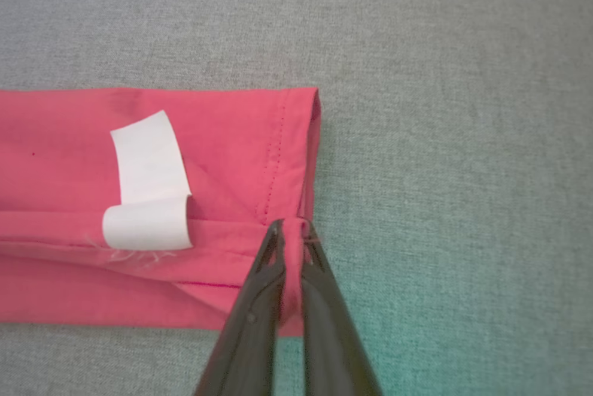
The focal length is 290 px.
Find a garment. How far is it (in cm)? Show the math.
Position in the image: (11, 164)
Edges: (111, 89), (111, 325)
Apparent size = 325 - 89 = 236 px
Actual size ≈ 11.1 cm
Depth = focal length × actual size / apparent size = 290 × 11.1 / 236 = 13.6 cm
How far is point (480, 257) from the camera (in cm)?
12.1
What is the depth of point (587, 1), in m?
0.156
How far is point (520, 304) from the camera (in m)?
0.116
